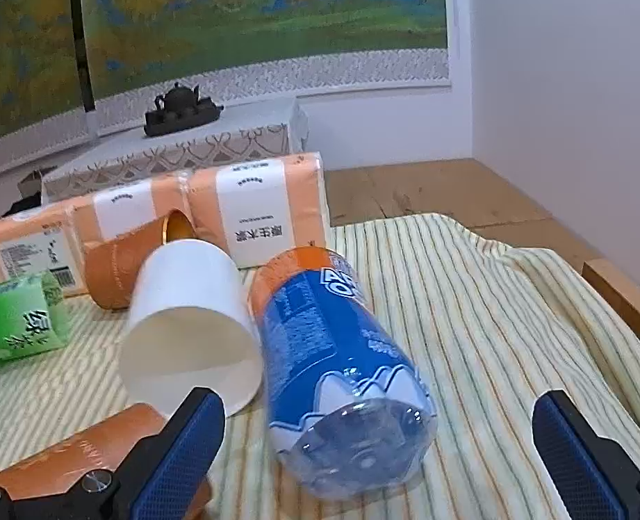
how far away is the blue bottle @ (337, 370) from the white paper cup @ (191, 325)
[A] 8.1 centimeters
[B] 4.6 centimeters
A

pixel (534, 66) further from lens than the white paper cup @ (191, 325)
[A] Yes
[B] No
A

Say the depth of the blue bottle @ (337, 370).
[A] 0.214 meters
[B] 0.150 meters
B

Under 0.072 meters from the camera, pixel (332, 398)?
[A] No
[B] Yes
A

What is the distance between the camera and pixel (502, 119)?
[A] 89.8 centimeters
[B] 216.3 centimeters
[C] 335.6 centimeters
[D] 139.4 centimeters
D

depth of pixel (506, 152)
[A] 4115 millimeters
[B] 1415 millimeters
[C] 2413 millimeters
B

